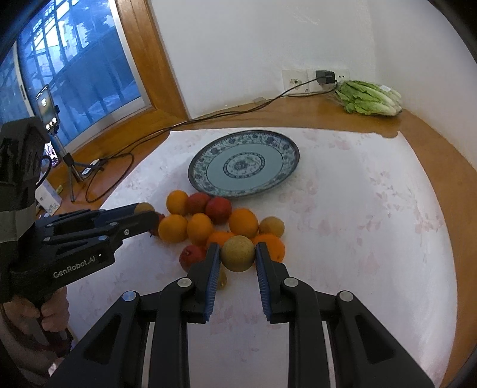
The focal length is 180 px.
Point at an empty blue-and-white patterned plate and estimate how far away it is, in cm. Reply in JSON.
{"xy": [292, 150], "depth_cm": 27.1}
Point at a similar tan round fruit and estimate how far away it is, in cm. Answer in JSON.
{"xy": [237, 253], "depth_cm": 10.9}
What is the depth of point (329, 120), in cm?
36.8
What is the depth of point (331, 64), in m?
0.442
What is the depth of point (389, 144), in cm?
25.4
